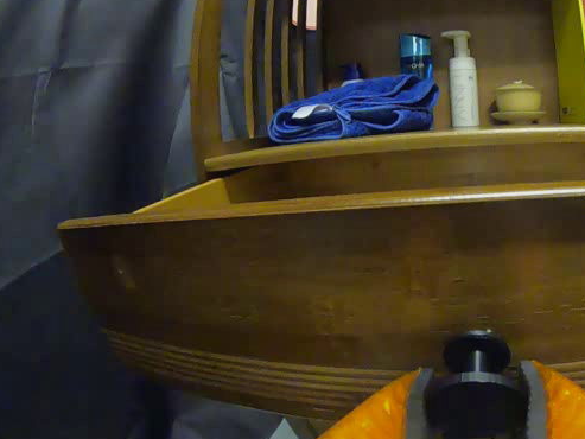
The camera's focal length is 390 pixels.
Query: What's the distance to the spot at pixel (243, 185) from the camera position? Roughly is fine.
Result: 439 mm.
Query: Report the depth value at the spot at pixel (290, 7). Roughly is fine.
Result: 557 mm.
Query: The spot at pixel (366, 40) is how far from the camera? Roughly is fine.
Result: 665 mm.
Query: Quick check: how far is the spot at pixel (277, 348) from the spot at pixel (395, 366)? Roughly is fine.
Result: 65 mm.
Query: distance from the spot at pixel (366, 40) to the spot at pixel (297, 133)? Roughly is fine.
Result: 332 mm.
